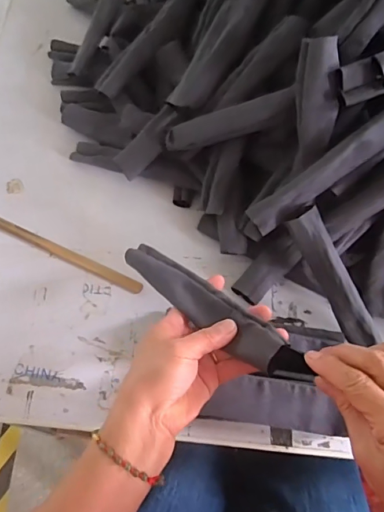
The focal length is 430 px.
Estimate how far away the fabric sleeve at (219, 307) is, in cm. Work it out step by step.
Edge pixels: (125, 253), (311, 381)
True span ≈ 20.7 cm
Span in the image = √((311 - 125)² + (381 - 253)²) = 226 px
Depth = focal length × true span / span in the image = 430 × 20.7 / 226 = 39.4 cm
